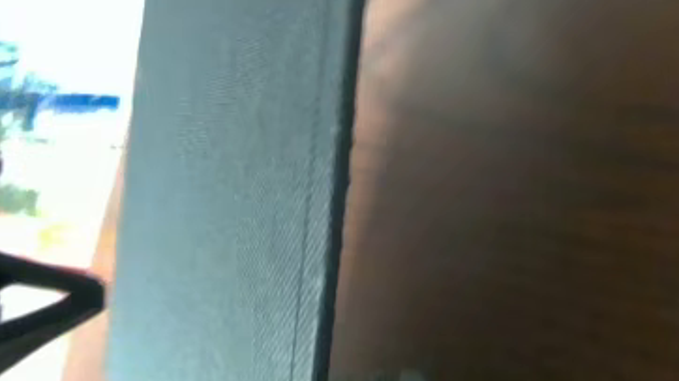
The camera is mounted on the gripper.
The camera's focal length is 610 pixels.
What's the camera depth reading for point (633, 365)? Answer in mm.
Around 144 millimeters.
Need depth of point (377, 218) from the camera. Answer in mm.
I'd say 262 millimeters.
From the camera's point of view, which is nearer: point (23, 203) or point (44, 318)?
Point (44, 318) is nearer.
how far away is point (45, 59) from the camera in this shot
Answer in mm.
Looks like 1083 millimeters.
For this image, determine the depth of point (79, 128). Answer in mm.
Looks like 1123 millimeters.
